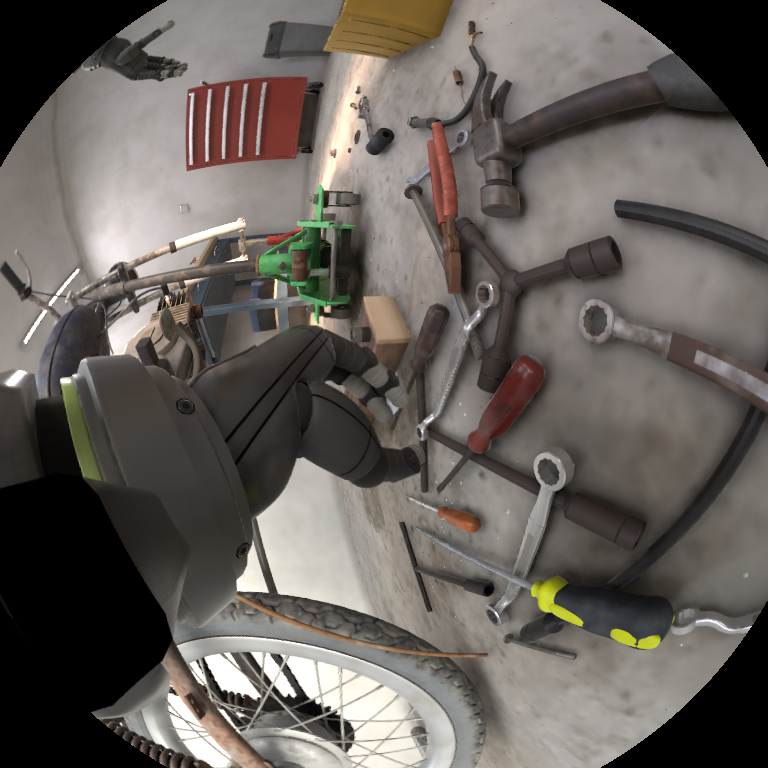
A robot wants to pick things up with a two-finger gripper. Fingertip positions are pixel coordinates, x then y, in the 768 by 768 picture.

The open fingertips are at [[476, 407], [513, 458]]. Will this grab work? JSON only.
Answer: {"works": true}

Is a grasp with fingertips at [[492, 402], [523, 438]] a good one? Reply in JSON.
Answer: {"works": true}

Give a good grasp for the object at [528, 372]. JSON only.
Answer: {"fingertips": [[485, 404], [523, 447]]}

